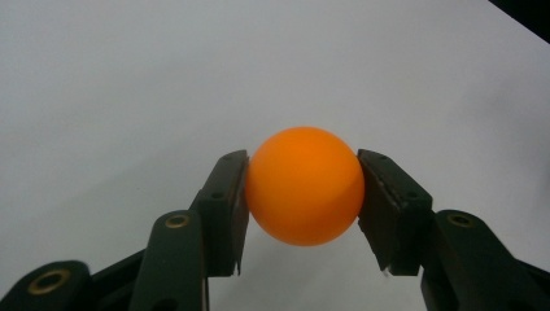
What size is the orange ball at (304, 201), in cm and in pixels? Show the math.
Physical size ~ 3.5 cm
Opposite edges: (304, 127), (304, 245)
Apparent size = 245 - 127 = 118 px
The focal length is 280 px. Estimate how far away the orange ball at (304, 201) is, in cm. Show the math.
Distance = focal length * physical size / apparent size = 280 * 3.5 / 118 = 8.3 cm
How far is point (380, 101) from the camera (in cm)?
24.3
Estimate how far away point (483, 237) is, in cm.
6.0
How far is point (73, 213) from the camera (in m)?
0.151
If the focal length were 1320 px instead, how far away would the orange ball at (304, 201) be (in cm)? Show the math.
Distance = focal length * physical size / apparent size = 1320 * 3.5 / 118 = 39.2 cm
